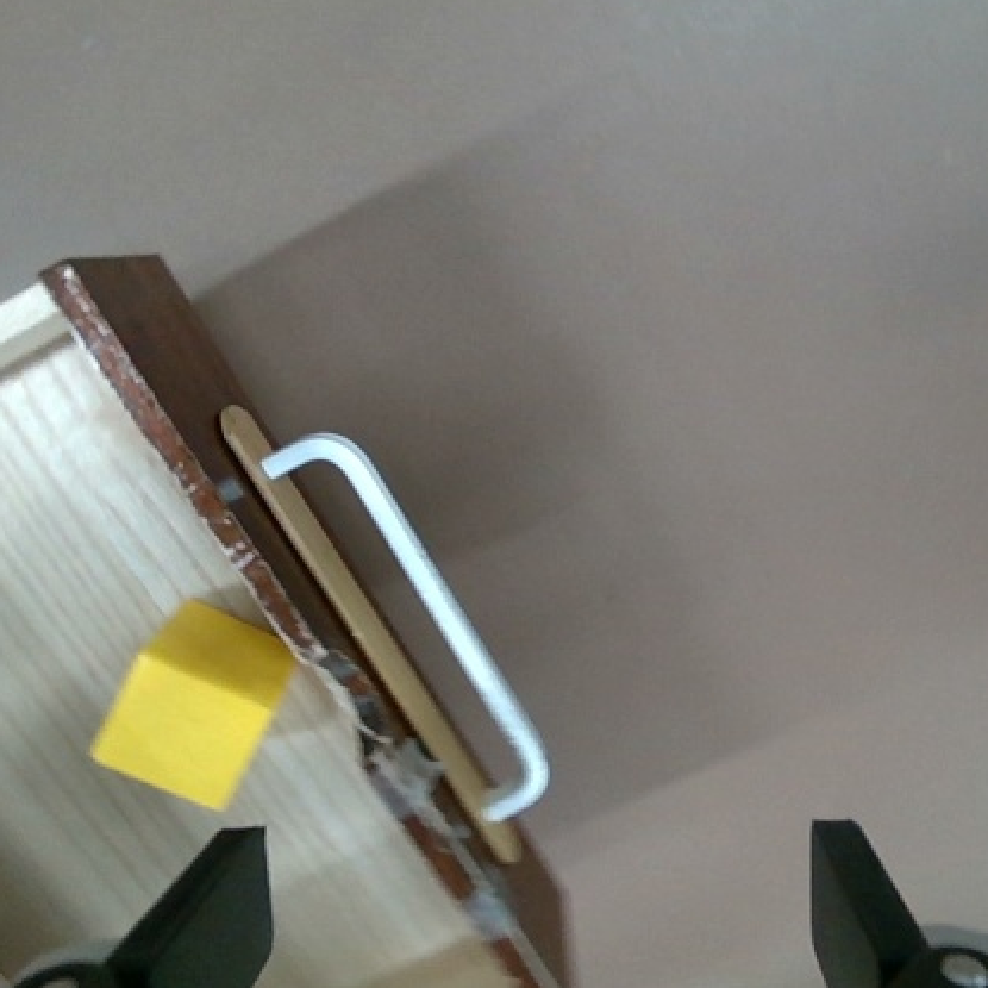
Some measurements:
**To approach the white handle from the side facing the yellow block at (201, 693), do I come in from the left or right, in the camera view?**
Left.

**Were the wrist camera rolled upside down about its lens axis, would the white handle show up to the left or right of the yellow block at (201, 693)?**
Left.

